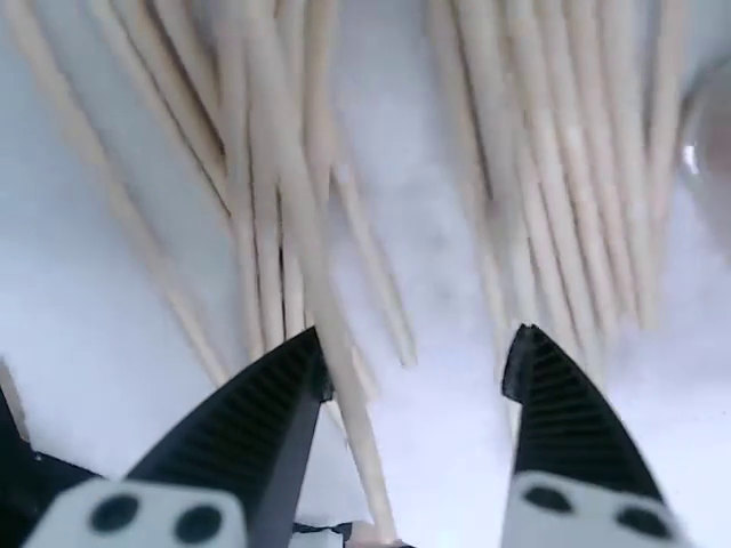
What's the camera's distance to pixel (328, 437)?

0.208 metres.

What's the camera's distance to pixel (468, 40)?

0.113 metres.

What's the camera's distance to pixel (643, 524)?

0.072 metres.

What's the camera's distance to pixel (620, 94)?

0.119 metres.

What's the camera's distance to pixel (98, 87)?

0.126 metres.

